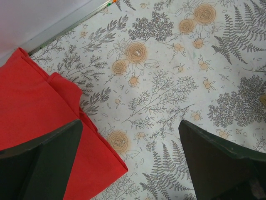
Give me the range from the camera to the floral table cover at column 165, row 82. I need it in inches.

approx. 11.8 inches

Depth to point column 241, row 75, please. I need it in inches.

approx. 11.5 inches

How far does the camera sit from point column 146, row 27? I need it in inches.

approx. 12.0 inches

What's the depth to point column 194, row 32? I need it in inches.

approx. 11.8 inches

